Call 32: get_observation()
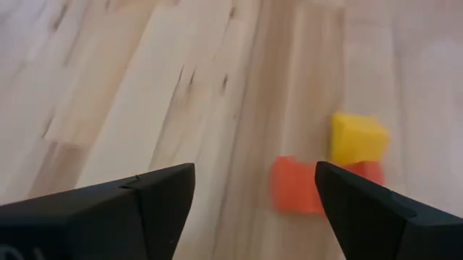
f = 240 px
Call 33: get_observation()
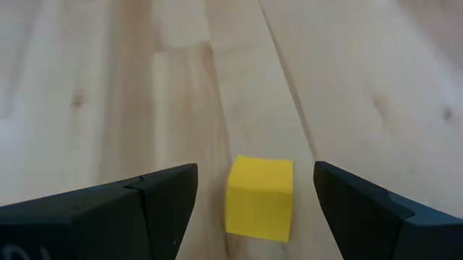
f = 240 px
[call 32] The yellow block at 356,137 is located 8cm from the end effector's fingertips.
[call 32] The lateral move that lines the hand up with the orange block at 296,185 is 3cm right.
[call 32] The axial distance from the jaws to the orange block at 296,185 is 3cm.
